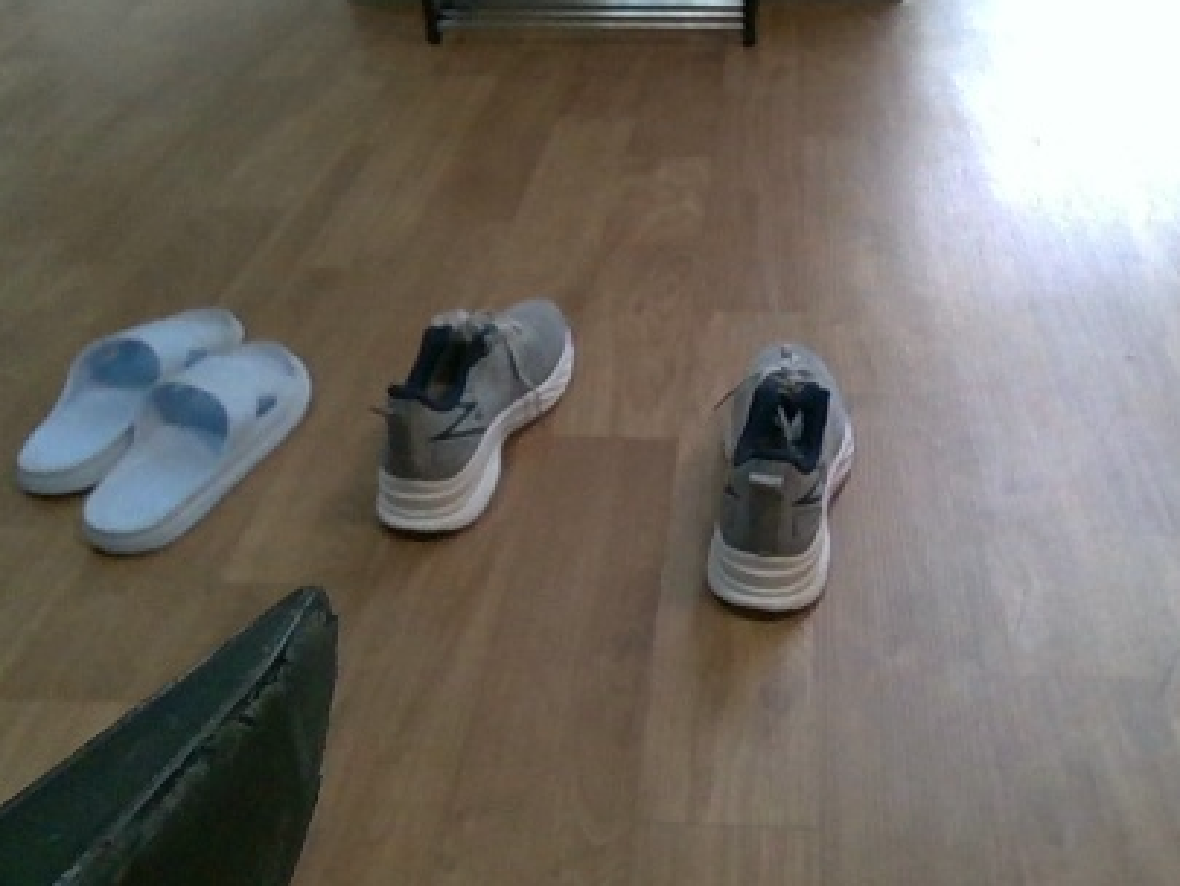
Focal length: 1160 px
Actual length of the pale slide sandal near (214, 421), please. 22.4 cm
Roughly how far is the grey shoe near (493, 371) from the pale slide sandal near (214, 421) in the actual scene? 22.7 cm
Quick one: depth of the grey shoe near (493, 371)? 88.6 cm
